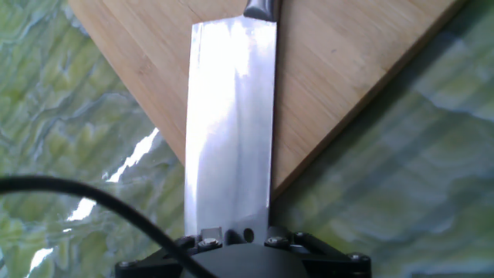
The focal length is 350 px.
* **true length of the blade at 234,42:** 6.2 inches
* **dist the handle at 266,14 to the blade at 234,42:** 1.3 inches
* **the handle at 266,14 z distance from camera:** 9.9 inches
